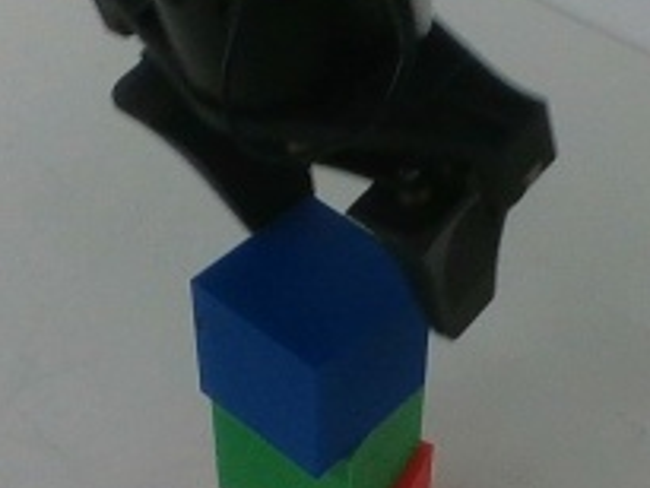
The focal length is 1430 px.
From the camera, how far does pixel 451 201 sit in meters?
0.34

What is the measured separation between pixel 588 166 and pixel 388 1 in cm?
35.9

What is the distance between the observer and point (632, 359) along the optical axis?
1.889 ft

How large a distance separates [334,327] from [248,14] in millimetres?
105

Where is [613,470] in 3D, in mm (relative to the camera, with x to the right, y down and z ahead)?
(109, 85, 537)

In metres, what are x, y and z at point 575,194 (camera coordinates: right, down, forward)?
(0.114, -0.022, 0.645)

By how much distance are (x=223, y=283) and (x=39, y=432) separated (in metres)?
0.18

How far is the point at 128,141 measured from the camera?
0.66 m

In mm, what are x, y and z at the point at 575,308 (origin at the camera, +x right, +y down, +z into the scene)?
(105, 27, 595)

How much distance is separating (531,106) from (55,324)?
0.977 ft

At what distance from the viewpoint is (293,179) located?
406 mm

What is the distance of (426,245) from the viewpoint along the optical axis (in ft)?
1.10

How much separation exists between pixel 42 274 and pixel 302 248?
228 mm

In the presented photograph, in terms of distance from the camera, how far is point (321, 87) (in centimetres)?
32.8

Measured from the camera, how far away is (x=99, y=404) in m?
0.56

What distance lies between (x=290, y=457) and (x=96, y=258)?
0.21 metres

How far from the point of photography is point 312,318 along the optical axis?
15.13 inches

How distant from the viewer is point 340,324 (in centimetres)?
38.3
